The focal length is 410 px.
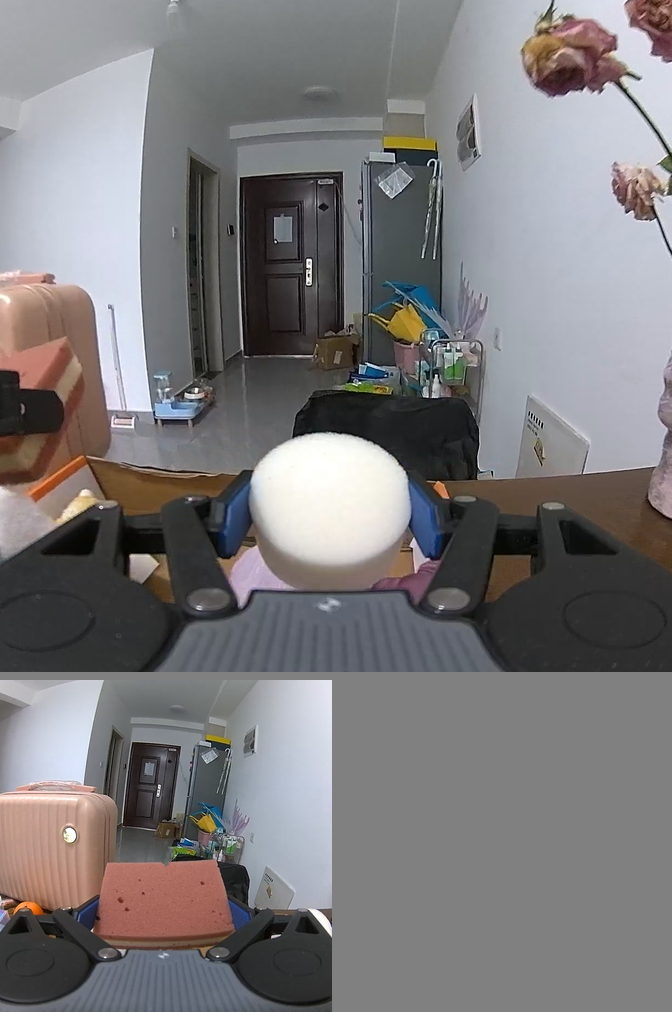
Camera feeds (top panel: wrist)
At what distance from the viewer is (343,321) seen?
4.704 metres

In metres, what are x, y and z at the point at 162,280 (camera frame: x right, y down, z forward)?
(-1.268, -0.431, 2.800)

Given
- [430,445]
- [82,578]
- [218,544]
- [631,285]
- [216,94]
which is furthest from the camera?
[216,94]

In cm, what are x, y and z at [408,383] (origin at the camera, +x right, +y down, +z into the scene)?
(43.8, 28.2, 241.8)

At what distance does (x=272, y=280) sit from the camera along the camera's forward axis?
4643 mm

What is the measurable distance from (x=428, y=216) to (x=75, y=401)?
2.851 metres

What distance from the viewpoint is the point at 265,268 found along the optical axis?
15.178 ft

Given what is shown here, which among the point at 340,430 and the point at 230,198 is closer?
the point at 340,430

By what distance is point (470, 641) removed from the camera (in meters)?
0.041

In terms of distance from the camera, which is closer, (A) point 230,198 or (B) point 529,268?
(B) point 529,268

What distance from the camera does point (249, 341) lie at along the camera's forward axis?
4748 millimetres

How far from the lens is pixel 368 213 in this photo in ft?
9.156

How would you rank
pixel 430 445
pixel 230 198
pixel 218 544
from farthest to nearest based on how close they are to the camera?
1. pixel 230 198
2. pixel 430 445
3. pixel 218 544

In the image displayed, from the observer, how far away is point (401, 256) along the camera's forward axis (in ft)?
9.275

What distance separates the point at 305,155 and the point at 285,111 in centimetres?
65.2

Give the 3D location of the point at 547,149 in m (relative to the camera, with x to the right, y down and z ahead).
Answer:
(0.667, -0.616, 1.079)

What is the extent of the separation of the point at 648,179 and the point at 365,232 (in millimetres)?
2582

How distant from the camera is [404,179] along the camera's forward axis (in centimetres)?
272.8

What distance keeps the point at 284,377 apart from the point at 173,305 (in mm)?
1333

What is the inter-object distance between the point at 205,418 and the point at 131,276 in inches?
45.09

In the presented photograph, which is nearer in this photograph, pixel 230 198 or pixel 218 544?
pixel 218 544

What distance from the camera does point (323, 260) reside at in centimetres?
460.1

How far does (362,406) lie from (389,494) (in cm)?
101.7
